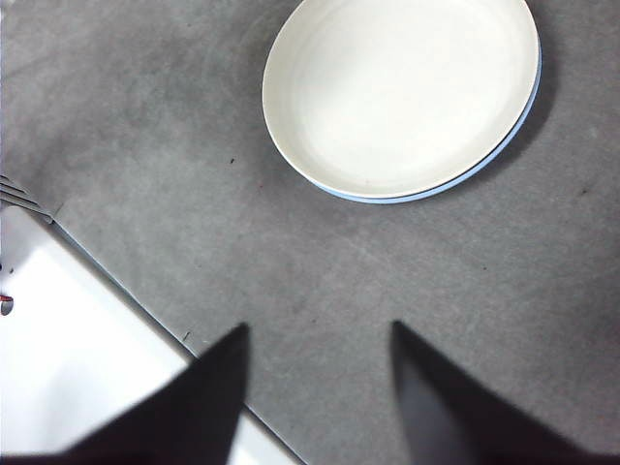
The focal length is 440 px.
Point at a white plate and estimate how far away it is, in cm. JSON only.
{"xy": [390, 96], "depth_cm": 34.8}
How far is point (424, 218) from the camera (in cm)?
31.9
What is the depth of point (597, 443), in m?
0.25
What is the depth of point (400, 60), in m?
0.35
